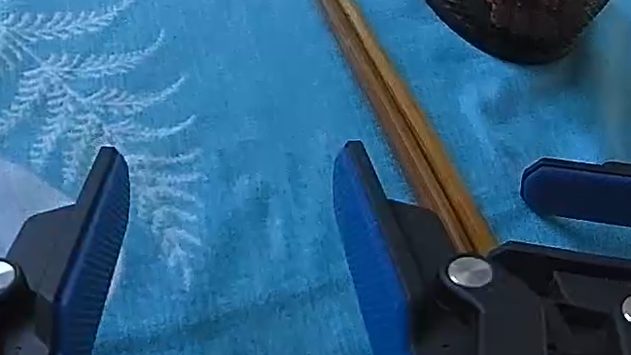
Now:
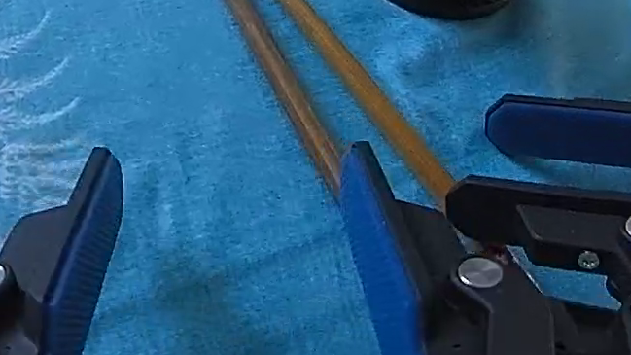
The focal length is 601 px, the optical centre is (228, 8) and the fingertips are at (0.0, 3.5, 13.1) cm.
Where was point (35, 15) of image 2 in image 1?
[150, 33]
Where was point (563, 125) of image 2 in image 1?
[595, 189]
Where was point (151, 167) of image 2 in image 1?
[263, 184]
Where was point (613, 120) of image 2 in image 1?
out of view
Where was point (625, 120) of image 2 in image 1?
out of view
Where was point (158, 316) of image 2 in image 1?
[267, 322]
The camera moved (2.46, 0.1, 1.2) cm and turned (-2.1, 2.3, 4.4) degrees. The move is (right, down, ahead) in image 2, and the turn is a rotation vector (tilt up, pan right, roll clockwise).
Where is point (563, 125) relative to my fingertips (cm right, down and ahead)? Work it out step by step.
In image 1: (595, 189)
Lens distortion: too large to triangulate
Depth ≈ 14.4 cm
Right of the camera ≈ 9.2 cm
Down from the camera ≈ 3.2 cm
From the fingertips = (right, down, depth) - fingertips = (9.2, 3.2, 14.4) - (0.0, 3.5, 13.1) = (9.2, -0.3, 1.3) cm
Between the fingers? no
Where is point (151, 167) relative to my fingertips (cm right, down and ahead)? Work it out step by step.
In image 1: (263, 184)
Lens distortion: small
Corrected for the turn = (263, 184) rotated by (2.1, -2.3, -4.4) degrees = (251, 158)
Disparity in x = 251 - 151 = 100 px
Pixels from centre = 251 - 228 = 23 px
Depth = (focal length * move right - pixels from centre * move ahead) / disparity = (601 * 2.46 - 23 * 1.2) / 100 = (1478.46 - 27.6) / 100 = 1450.86 / 100 = 14.5 cm
Right of the camera ≈ -1.9 cm
Down from the camera ≈ 4.0 cm
From the fingertips = (right, down, depth) - fingertips = (-1.9, 4.0, 14.5) - (0.0, 3.5, 13.1) = (-1.9, 0.5, 1.4) cm
Between the fingers? maybe
